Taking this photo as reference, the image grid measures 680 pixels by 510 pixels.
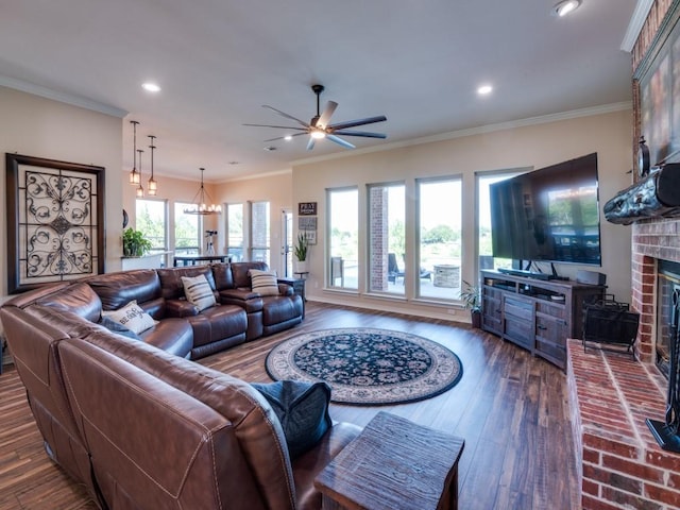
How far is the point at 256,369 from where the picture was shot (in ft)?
10.9

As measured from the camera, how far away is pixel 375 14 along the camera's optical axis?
2.41m

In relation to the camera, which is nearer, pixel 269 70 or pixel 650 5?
pixel 650 5

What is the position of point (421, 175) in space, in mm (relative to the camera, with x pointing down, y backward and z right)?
(-1349, -5473, 1385)

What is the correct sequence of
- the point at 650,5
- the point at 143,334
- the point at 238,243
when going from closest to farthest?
1. the point at 650,5
2. the point at 143,334
3. the point at 238,243

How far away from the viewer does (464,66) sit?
123 inches

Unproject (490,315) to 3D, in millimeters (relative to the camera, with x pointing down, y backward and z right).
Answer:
(833, -4453, 2085)

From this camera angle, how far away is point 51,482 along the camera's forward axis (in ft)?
5.94

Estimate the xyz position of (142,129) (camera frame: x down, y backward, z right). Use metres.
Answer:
(-1.94, -4.94, -3.03)

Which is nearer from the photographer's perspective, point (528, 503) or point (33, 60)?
point (528, 503)

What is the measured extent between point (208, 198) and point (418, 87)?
7.45 m

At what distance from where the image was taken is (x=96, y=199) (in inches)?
160

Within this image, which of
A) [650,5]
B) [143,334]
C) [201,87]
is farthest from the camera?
[201,87]

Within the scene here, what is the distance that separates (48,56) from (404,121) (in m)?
3.99

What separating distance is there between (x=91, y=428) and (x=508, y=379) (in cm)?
319

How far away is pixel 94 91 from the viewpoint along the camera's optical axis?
12.1ft

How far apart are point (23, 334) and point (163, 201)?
7579 mm

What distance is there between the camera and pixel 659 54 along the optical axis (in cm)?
206

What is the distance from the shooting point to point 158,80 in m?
3.41

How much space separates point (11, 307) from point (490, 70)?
433 cm

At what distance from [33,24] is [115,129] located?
179 centimetres

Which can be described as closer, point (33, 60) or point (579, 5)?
point (579, 5)

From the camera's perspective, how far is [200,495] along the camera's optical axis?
2.51ft
